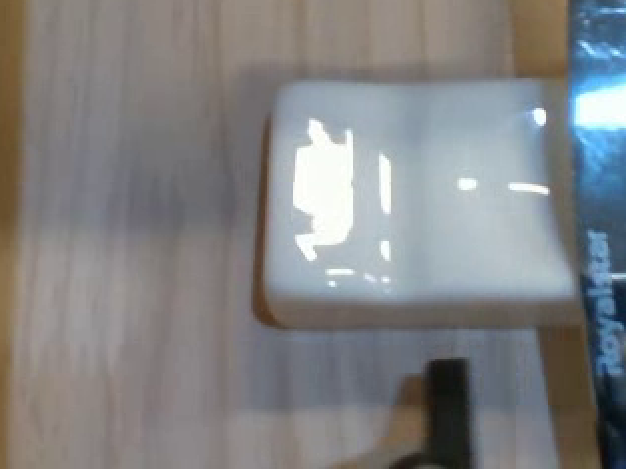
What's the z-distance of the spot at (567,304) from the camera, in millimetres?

203 millimetres.

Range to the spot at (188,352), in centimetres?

22.8 centimetres.

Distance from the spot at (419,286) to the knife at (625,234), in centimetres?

3.5 centimetres.

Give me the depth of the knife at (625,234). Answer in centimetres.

19.5 centimetres.

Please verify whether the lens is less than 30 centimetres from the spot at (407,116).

Yes.

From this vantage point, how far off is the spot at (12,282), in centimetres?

23.4 centimetres.

